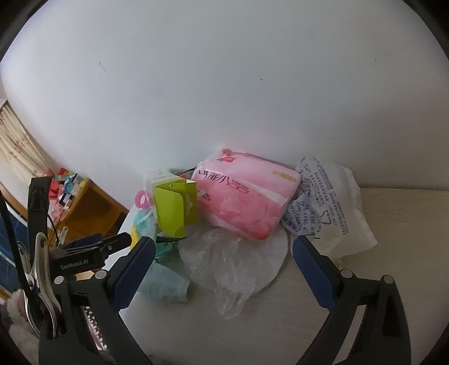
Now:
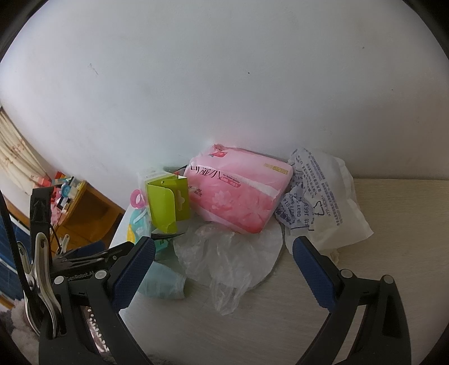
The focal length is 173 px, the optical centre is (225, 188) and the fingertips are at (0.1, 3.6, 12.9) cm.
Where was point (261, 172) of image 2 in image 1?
[269, 179]
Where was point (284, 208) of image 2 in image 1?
[290, 215]
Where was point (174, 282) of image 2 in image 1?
[178, 286]
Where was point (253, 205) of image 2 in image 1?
[262, 212]
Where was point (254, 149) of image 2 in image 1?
[262, 156]
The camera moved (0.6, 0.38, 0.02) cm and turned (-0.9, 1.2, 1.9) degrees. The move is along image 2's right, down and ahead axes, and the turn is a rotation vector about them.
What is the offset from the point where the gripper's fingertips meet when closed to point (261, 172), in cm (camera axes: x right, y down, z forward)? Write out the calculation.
Match in image 1: (269, 179)
Lens distortion: small
With the camera's turn undone = (269, 179) rotated by (0.9, -1.2, -1.9) degrees = (265, 175)
Parallax in x = 265 − 261 = 4 px, too small to triangulate
Estimated depth ≈ 20.7 cm
Right of the camera = (x − centre x) × depth / focal length = (261 − 225) × 20.7 / 173 = 4.3 cm
Down from the camera = (y − centre y) × depth / focal length = (172 − 188) × 20.7 / 173 = -1.9 cm
Offset = (right, down, depth) − fingertips = (4.3, -1.9, 20.7) − (0.1, 3.6, 12.9) = (4.2, -5.5, 7.8) cm
Would the fingertips close on that exact spot? no
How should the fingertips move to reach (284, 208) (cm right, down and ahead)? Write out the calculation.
Match in image 1: (290, 215)
Lens distortion: small
With the camera's turn undone = (290, 215) rotated by (0.9, -1.2, -1.9) degrees = (287, 210)
Parallax in x = 287 − 284 = 3 px, too small to triangulate
Estimated depth ≈ 19.3 cm
Right of the camera ≈ 6.9 cm
Down from the camera ≈ 2.2 cm
Offset = (right, down, depth) − fingertips = (6.9, 2.2, 19.3) − (0.1, 3.6, 12.9) = (6.8, -1.4, 6.4) cm
Would the fingertips close on that exact spot? no
